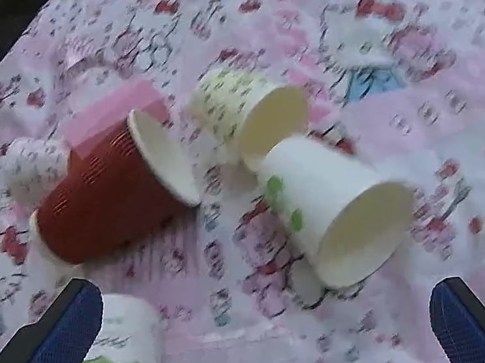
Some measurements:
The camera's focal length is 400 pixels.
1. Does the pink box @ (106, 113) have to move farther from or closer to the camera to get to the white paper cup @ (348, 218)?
closer
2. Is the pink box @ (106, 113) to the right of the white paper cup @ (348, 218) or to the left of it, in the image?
left
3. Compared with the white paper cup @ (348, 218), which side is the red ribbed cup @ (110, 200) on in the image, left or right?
left
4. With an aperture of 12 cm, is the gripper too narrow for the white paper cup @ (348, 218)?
No
